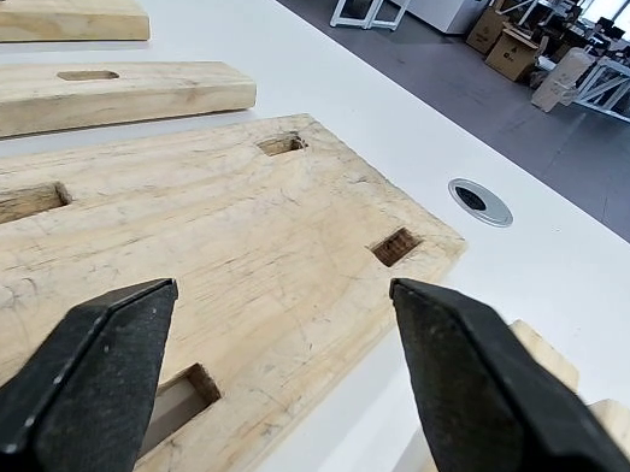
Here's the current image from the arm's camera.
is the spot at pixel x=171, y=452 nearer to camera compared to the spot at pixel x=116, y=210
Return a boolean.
True

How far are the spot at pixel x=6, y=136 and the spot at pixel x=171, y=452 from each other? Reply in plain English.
Just about 175 mm.

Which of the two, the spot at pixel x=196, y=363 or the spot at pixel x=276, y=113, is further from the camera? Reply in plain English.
The spot at pixel x=276, y=113 is farther.

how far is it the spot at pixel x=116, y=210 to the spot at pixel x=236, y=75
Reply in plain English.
It comes to 166 mm.

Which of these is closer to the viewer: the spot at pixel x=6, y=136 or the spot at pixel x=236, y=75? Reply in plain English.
It looks like the spot at pixel x=6, y=136 is nearer.

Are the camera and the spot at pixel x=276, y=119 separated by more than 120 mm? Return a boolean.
True

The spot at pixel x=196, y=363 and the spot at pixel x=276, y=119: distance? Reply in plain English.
Around 169 mm, point to point.

